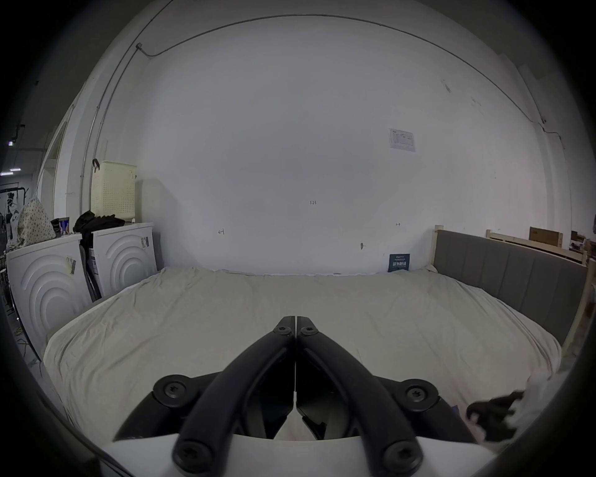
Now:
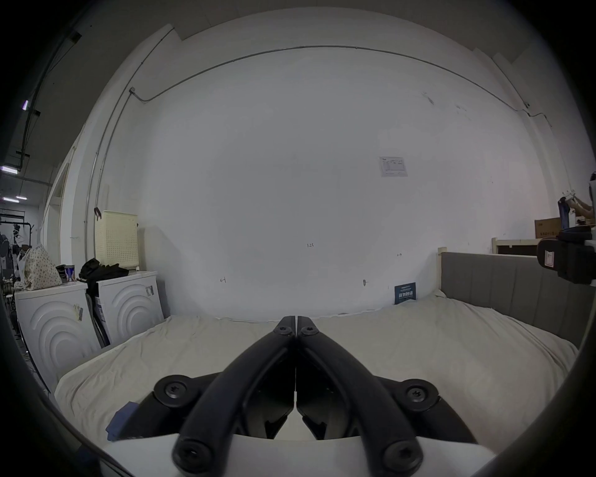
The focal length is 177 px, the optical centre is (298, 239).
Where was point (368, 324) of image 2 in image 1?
[363, 284]
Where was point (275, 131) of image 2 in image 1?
[289, 89]
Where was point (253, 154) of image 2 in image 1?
[264, 109]
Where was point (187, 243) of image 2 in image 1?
[187, 194]
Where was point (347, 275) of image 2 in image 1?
[346, 236]
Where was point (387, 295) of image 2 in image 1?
[382, 262]
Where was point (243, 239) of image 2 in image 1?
[246, 191]
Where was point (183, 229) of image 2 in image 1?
[184, 179]
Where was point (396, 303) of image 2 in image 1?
[389, 270]
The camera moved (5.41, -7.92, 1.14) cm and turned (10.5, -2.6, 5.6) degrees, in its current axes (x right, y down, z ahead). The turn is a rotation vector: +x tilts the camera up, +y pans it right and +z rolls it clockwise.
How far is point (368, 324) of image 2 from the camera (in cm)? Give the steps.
Match in image 1: (363, 284)
Lens distortion: too large to triangulate
Estimated depth ≈ 83.2 cm
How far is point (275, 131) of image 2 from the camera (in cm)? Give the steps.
Match in image 1: (289, 89)
Lens distortion: too large to triangulate
Estimated depth ≈ 116.6 cm
